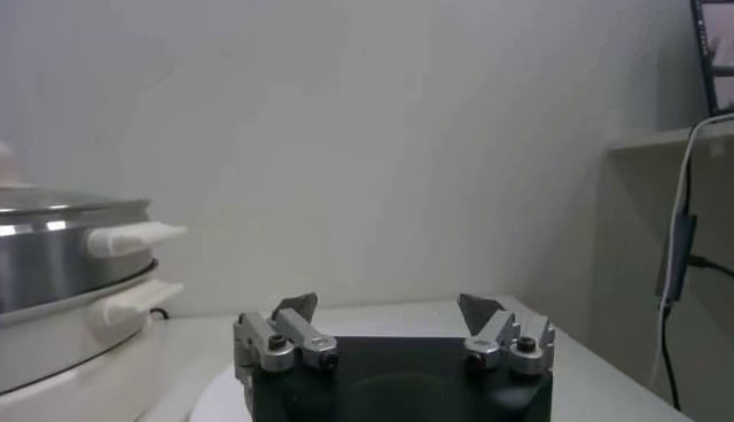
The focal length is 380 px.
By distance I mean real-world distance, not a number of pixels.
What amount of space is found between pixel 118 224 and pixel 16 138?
0.51 meters

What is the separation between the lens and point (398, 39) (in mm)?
669

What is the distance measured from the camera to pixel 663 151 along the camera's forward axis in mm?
677

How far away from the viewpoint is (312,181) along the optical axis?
682 millimetres

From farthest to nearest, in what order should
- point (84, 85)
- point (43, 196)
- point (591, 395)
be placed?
1. point (84, 85)
2. point (591, 395)
3. point (43, 196)

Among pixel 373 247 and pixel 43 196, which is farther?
pixel 373 247

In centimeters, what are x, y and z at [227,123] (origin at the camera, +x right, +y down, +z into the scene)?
(-25.5, -15.8, 66.4)

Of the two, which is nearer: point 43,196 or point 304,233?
point 43,196

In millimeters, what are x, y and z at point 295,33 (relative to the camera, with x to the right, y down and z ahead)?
(-134, -315, 658)

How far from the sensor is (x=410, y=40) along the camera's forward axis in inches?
26.41

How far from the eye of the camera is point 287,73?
66.3 cm

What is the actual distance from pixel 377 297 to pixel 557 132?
1.507ft

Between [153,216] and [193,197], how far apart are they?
79 millimetres

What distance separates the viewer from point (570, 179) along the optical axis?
2.338 feet

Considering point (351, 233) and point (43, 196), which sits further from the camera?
point (351, 233)

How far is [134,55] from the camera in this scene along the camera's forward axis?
0.65 meters

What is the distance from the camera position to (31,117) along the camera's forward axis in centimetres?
64.2

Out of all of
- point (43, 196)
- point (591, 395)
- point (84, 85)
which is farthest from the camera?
point (84, 85)

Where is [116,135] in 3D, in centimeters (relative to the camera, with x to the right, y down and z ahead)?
(-44.7, -13.5, 65.3)

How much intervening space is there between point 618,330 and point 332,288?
581 millimetres

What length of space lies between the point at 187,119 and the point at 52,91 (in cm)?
23.1

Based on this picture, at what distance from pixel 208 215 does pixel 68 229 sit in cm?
38.0

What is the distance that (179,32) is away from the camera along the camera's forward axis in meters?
0.65
